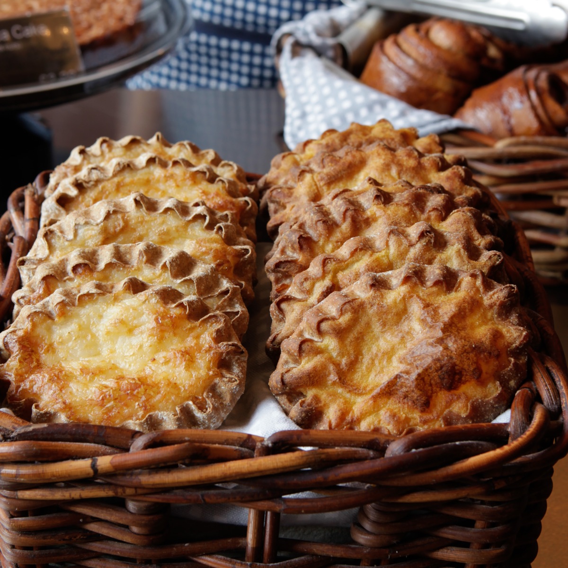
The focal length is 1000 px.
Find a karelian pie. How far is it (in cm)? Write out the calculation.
Pixel: (405, 352)
Edges: (269, 381), (530, 327)
Span in pixels = √((530 − 269)² + (381 − 327)²) = 267 px
Actual span ≈ 11.5 cm
Distance = focal length × actual span / span in pixels = 1000 × 11.5 / 267 = 43.1 cm
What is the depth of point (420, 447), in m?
0.39
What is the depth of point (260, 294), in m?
0.52
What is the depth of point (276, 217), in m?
0.51
